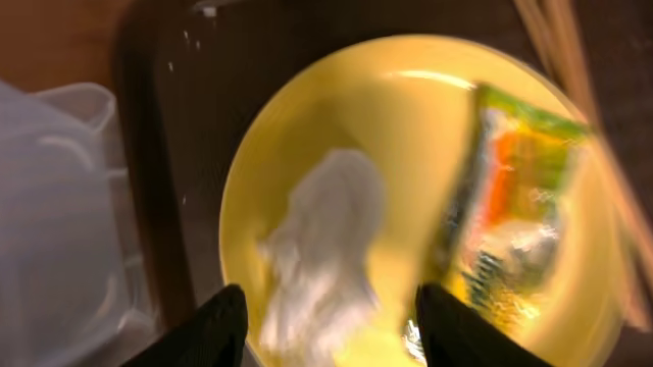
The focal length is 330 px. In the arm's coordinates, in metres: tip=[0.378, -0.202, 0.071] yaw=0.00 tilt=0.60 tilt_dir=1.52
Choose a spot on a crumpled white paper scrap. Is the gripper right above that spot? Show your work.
Crumpled white paper scrap: at (325, 245)
Where the gripper would land: (322, 279)
Error right in the image ≈ 0.001 m
Error up in the image ≈ 0.014 m
Image right, in the arm's axes = (cos(yaw), sin(yaw)) = (cos(0.00), sin(0.00)) = (1.000, 0.000)
Image up, in the arm's axes = (-sin(yaw), cos(yaw)) = (0.000, 1.000)
Move = error right × image right + error up × image up = 0.001 × (1.000, 0.000) + 0.014 × (0.000, 1.000) = (0.001, 0.014) m
Target = tip + move = (0.378, -0.202) + (0.001, 0.014) = (0.379, -0.188) m
Length of the move = √(0.001² + 0.014²) = 0.014 m
Lined up (within 0.02 m)? 0.014 < 0.02, so yes
